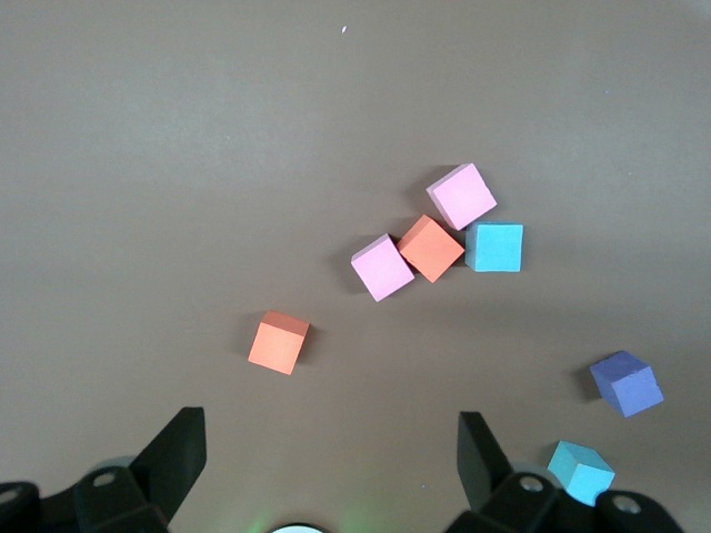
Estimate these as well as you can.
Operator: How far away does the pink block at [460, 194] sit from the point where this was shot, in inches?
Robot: It's 21.3 in away.
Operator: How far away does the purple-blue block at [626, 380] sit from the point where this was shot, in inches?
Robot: It's 23.2 in away.
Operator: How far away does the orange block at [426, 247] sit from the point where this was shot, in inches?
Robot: It's 21.8 in away.
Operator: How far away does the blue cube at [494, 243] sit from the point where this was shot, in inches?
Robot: It's 21.8 in away.
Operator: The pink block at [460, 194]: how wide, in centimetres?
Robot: Something like 6.4 cm.
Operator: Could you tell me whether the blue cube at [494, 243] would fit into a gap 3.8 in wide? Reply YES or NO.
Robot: YES
